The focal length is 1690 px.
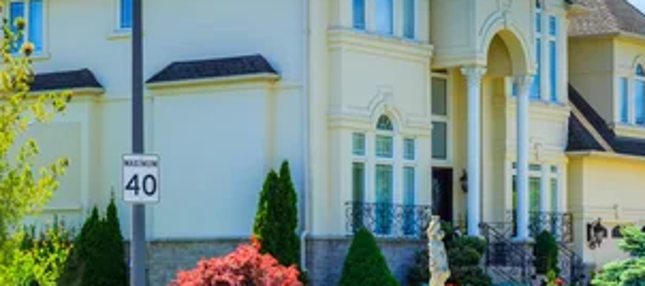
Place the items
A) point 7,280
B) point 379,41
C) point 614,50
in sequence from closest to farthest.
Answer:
point 7,280, point 379,41, point 614,50

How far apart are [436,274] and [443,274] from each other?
116mm

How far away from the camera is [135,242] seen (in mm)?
23048

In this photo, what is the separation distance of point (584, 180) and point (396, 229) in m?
9.99

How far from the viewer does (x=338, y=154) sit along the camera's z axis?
35643mm

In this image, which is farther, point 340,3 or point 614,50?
point 614,50

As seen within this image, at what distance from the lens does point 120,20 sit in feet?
126

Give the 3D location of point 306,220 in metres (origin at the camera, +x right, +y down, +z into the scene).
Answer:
(-0.33, 1.62, 35.37)

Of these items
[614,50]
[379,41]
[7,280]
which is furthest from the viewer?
[614,50]

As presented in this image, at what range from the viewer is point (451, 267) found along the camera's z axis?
36.9 meters

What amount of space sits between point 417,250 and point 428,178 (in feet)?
5.84

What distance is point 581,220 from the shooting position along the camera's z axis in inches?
1802

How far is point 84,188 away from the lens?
38.2 meters

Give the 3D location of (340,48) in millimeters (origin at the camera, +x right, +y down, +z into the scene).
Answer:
(381, -1995, 35550)

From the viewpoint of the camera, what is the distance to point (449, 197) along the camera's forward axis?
41.1m

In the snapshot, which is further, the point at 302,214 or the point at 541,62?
the point at 541,62

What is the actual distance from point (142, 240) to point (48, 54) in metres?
17.6

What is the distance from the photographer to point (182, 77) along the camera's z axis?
120 ft

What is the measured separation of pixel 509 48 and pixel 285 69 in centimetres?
726

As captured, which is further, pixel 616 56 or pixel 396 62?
pixel 616 56

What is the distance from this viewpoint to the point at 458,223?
40.8 m

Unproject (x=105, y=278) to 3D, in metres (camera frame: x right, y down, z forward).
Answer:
(-4.55, 2.85, 36.03)

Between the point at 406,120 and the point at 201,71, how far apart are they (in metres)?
4.66
